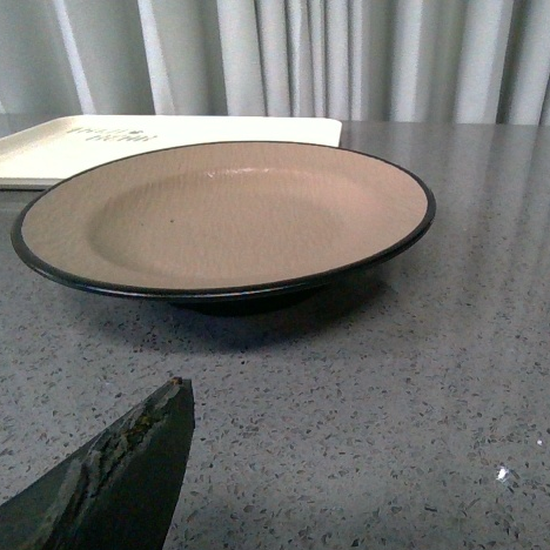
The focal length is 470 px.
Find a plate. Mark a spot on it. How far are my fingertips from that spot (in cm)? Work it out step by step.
Where the fingertips would meet: at (372, 392), depth ≈ 10.0 cm
Plate: at (208, 222), depth ≈ 30.7 cm
Forward = object depth - fingertip depth = 30.7 - 10.0 = 20.7 cm
Right of the fingertips ≈ -9.1 cm
Down from the fingertips ≈ -6.5 cm
Distance = sqrt(forward^2 + right^2 + down^2) = sqrt(20.7^2 + (-9.1)^2 + (-6.5)^2) = 23.5 cm
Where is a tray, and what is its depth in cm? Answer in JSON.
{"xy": [31, 159], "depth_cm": 49.9}
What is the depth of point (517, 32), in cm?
64.8
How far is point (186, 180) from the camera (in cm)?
32.9
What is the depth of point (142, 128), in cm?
62.0
